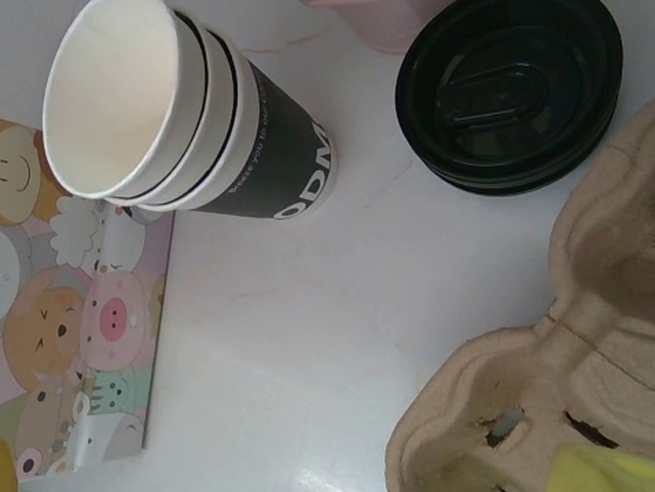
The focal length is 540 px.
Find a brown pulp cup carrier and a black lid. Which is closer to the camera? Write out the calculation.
Brown pulp cup carrier: pixel (613, 371), depth ≈ 18.1 cm
Black lid: pixel (506, 95), depth ≈ 24.2 cm
Comparison: 18.1 < 24.2
Closer: brown pulp cup carrier
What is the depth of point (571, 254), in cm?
19.4
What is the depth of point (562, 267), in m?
0.195
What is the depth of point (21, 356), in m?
0.298
